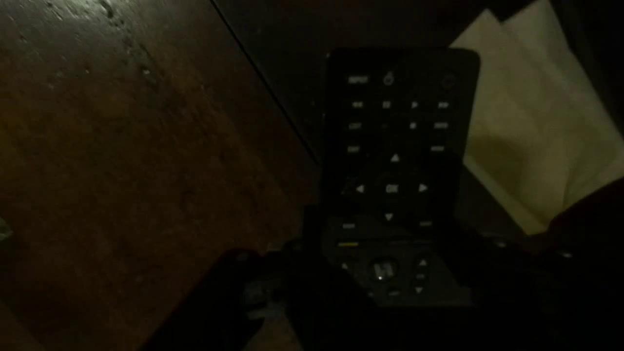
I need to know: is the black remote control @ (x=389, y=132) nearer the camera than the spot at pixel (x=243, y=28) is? yes
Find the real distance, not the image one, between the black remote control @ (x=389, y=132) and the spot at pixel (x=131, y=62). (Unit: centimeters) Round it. roughly 22 cm
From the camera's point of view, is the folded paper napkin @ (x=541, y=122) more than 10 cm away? yes
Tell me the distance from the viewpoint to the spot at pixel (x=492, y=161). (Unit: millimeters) roughly 289 mm
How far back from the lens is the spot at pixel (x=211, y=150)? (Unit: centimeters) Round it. roughly 29 cm
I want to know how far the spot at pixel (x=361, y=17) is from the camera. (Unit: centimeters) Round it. roughly 27 cm
